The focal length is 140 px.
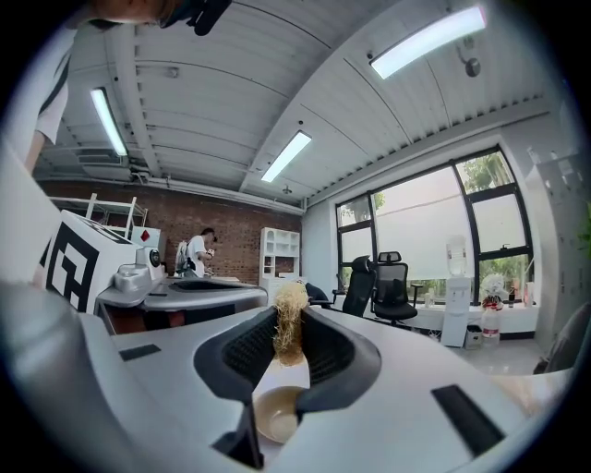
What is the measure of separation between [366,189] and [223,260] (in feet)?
11.207

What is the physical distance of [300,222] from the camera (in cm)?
416.8

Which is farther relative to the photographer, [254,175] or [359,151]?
[254,175]

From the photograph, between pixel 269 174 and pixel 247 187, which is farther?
pixel 247 187

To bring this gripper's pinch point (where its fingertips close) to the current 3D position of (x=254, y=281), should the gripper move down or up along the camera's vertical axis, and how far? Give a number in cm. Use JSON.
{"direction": "down", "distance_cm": 95.7}

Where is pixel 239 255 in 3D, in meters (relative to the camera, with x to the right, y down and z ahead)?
(-1.216, 0.381, 3.076)

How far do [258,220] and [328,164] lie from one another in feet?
6.807

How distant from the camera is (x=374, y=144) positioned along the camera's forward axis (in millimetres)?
1784

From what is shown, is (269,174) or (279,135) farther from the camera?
(269,174)

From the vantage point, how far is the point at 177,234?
2.382m

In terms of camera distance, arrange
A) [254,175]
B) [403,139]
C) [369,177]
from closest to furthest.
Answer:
[403,139] < [369,177] < [254,175]

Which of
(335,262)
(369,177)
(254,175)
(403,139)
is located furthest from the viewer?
(335,262)

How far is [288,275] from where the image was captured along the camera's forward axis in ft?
11.679

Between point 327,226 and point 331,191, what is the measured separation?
835 mm

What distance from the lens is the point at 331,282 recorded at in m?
2.987

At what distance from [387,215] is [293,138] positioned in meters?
2.154

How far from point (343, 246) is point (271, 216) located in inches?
78.12

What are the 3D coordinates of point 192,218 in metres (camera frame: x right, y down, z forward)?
(-2.133, -0.437, 2.587)

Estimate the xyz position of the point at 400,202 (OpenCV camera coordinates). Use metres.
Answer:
(1.971, -0.662, 2.133)

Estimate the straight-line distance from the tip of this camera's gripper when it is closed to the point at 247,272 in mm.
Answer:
3267

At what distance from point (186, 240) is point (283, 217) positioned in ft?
8.051

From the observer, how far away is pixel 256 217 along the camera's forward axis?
11.205ft

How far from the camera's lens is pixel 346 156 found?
7.017 feet

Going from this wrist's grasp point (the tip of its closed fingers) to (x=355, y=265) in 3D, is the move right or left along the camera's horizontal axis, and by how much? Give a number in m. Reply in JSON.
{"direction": "right", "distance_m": 0.669}

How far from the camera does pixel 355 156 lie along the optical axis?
2117 millimetres

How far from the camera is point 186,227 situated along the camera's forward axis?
98.13 inches

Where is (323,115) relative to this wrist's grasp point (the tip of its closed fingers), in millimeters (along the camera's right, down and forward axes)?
(404, -1635, 1301)
